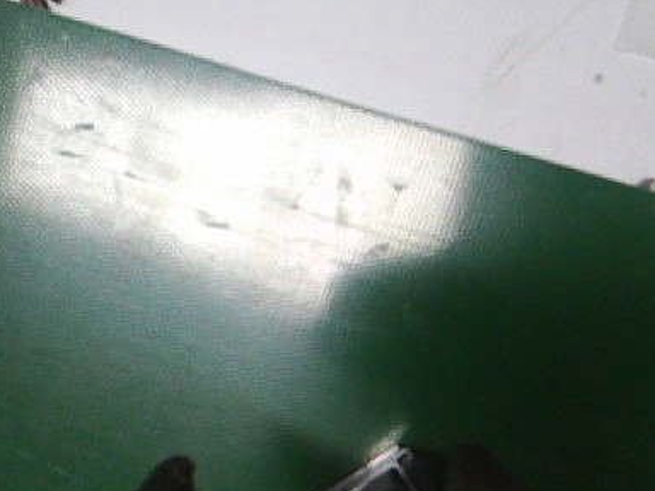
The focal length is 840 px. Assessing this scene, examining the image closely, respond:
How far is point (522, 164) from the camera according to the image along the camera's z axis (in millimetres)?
162

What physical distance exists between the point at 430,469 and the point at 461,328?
0.090 feet

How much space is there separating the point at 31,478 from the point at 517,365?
0.325 feet

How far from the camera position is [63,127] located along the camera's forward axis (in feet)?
0.568

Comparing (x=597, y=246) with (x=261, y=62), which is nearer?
(x=597, y=246)

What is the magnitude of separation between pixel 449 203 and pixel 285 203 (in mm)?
32

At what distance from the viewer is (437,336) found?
0.528 feet

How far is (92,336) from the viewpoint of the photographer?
169mm

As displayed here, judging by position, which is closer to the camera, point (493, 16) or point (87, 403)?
point (87, 403)

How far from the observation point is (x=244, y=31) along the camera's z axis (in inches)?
9.63

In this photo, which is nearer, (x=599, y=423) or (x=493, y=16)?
(x=599, y=423)

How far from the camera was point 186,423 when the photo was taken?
0.541 ft

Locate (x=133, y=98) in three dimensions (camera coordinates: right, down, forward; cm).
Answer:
(-3.9, -3.0, 17.2)

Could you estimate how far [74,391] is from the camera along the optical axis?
168mm

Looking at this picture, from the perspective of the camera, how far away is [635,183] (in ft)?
0.752

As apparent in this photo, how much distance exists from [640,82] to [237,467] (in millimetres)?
151

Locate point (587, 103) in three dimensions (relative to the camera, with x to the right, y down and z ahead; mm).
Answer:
(71, -39, 233)

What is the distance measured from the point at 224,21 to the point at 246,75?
0.083 meters

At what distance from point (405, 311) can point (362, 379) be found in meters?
0.016

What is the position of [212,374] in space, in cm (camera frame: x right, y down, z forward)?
(-2.3, 2.6, 16.5)

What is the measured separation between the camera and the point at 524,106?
235 millimetres
